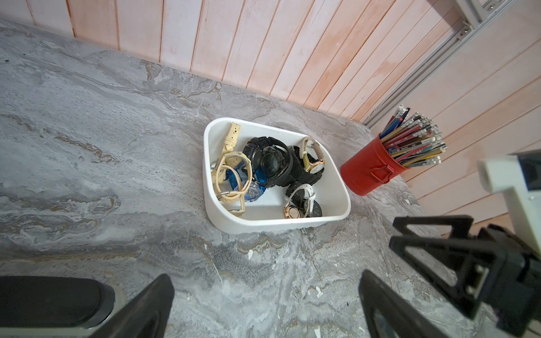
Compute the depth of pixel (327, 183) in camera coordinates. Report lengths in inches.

14.0

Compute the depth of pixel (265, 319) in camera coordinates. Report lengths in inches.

9.0

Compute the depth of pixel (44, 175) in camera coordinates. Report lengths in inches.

8.0

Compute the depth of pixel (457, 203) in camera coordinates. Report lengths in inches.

22.3

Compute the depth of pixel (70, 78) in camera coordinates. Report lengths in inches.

10.9

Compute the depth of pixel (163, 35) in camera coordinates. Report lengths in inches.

14.9

